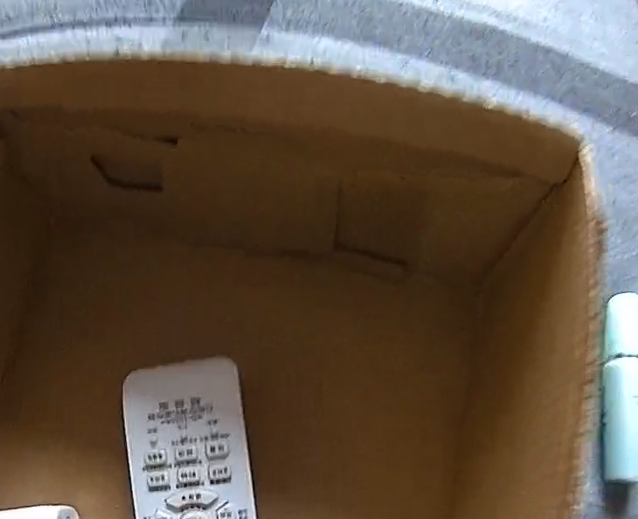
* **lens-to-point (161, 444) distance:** 18.6 cm
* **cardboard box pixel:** (572, 425)
